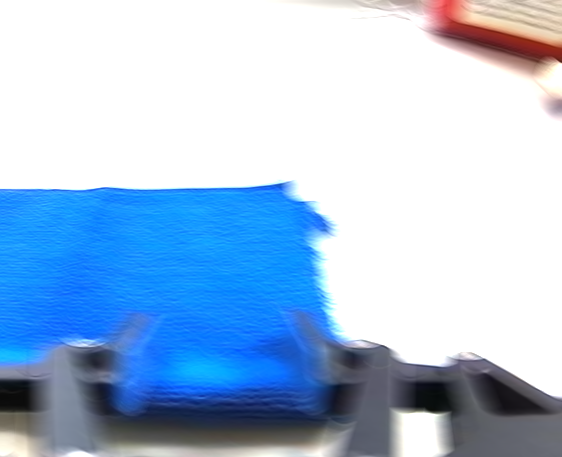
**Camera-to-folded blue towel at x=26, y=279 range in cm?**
18.4 cm.

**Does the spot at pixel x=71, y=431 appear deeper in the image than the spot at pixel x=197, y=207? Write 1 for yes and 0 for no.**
0

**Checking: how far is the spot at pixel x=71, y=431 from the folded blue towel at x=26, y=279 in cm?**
Estimated: 14.3 cm.

